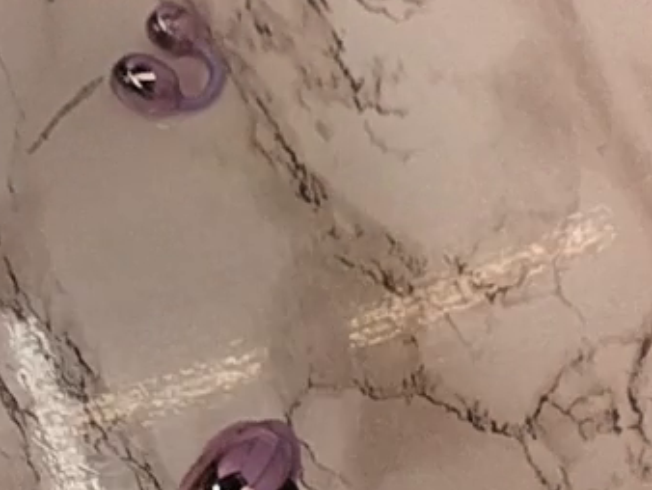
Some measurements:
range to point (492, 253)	0.166 m
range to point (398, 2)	0.171 m
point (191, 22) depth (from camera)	0.163 m
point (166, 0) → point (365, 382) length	0.113 m
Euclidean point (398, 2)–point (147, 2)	0.069 m
